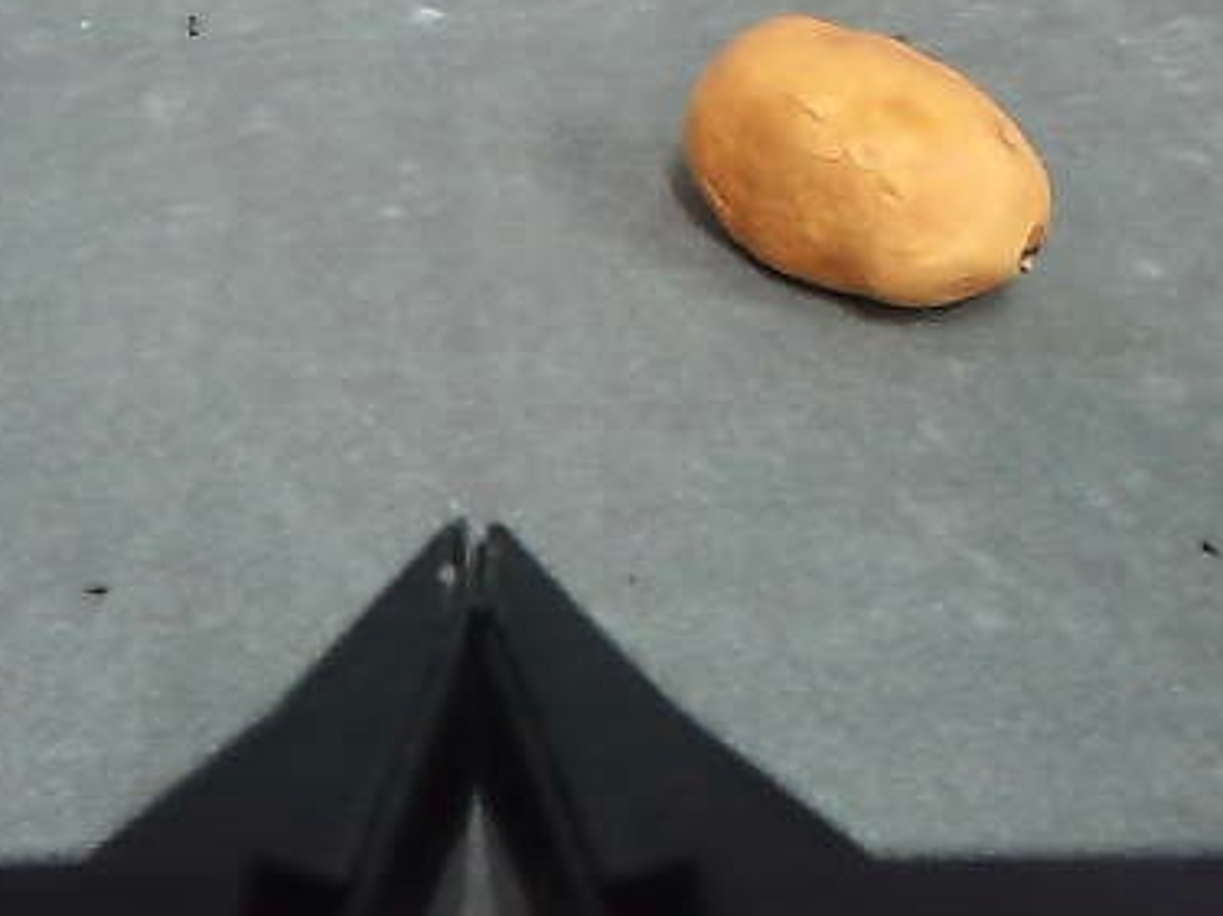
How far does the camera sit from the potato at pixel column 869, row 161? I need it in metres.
0.337 metres.
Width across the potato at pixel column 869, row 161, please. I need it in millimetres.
About 63 millimetres across.
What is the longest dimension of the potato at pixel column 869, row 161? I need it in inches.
I make the potato at pixel column 869, row 161 about 3.5 inches.
